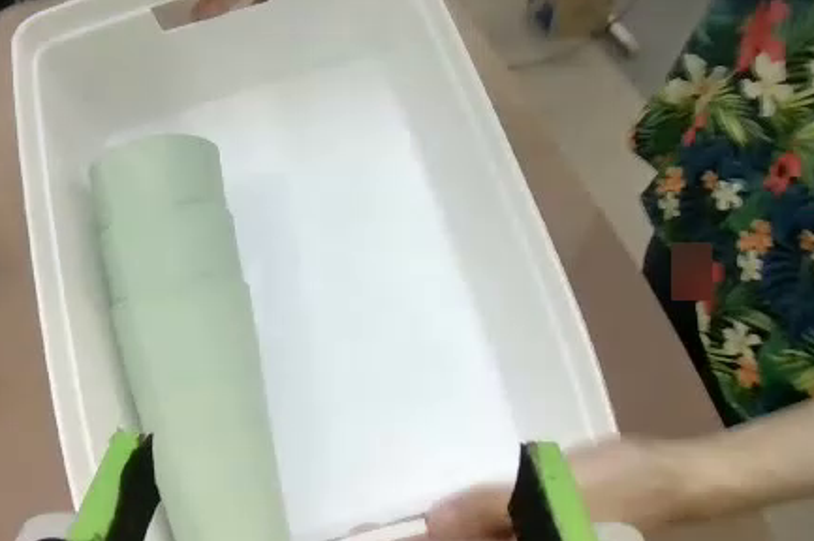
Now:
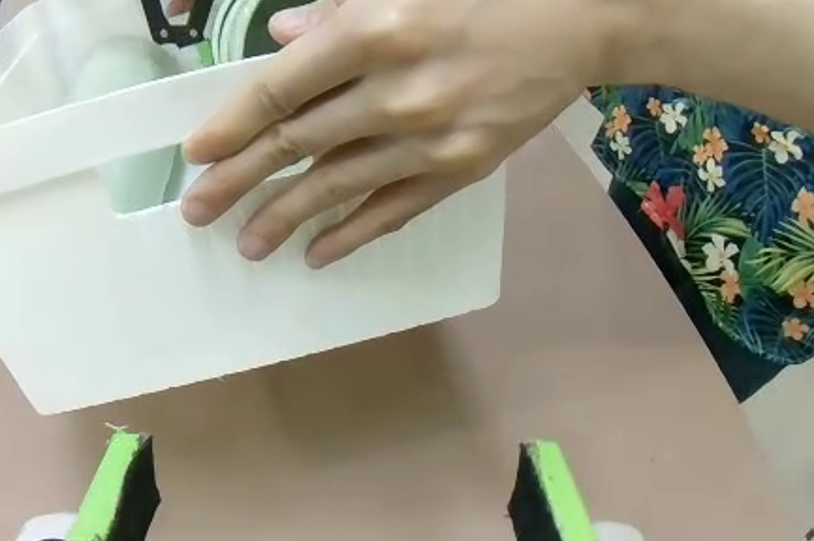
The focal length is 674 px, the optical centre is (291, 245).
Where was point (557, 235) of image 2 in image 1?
[597, 334]
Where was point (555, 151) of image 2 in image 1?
[596, 232]
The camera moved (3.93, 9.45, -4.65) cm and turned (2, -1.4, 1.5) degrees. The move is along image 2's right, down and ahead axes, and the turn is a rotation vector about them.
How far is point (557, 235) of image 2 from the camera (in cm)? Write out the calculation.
Same point in image 1: (597, 334)
Lens distortion: too large to triangulate
Depth ≈ 56.4 cm
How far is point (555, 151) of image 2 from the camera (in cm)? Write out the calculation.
Same point in image 1: (596, 232)
Lens distortion: too large to triangulate
Depth ≈ 63.1 cm
